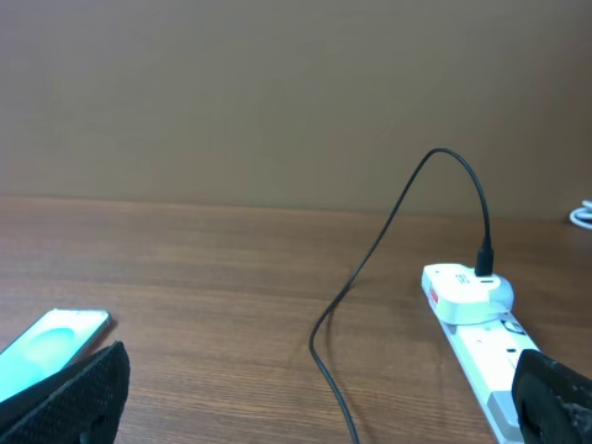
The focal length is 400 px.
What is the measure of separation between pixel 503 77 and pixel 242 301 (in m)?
0.46

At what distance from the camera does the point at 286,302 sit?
0.43m

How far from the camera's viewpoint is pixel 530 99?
0.54 m

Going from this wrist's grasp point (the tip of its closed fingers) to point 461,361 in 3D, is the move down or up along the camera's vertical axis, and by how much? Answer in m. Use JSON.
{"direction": "down", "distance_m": 0.087}

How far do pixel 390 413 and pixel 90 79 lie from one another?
0.62 meters

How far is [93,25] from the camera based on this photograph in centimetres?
59.3

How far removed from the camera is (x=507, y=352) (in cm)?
31.8

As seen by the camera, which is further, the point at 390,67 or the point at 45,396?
the point at 390,67

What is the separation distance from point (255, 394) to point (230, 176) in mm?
408

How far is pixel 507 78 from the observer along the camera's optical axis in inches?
20.87

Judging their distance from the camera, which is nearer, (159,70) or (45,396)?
(45,396)

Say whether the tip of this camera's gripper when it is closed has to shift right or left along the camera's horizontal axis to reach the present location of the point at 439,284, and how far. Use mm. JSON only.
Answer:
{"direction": "right", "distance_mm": 127}

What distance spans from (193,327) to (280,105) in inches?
13.79

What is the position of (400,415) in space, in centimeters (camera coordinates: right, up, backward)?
(8.0, -14.7, -29.9)

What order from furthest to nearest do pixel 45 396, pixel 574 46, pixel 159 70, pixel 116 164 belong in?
pixel 116 164 → pixel 159 70 → pixel 574 46 → pixel 45 396

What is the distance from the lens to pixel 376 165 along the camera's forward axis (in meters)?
0.61

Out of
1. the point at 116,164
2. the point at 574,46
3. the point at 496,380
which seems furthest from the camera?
the point at 116,164

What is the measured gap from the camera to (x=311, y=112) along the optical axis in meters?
0.60

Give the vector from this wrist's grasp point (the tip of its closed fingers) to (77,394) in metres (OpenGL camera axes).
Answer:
(-0.047, 0.002, 0.017)

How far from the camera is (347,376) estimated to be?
33.5cm

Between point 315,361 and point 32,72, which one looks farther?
point 32,72

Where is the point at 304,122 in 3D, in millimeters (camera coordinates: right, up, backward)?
(13, 150, -605)

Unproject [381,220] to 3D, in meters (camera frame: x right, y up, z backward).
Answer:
(0.134, 0.003, -0.614)

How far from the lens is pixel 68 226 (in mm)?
623

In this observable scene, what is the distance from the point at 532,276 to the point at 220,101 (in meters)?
0.49

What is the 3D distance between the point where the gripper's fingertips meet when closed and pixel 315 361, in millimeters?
273

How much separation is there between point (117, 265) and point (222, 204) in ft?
0.71
